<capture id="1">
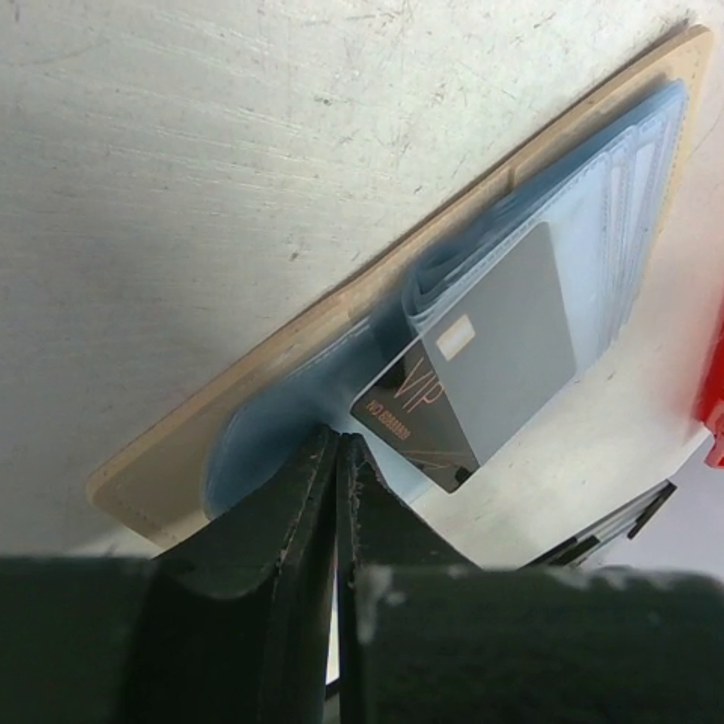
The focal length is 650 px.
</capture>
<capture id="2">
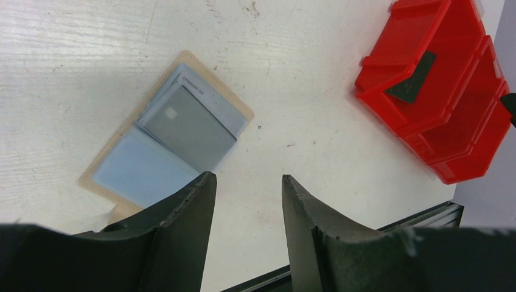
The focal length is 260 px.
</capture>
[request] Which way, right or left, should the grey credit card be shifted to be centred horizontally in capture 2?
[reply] Right.
